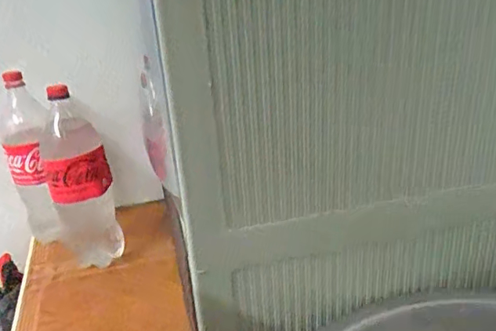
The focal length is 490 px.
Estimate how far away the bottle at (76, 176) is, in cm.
80.1
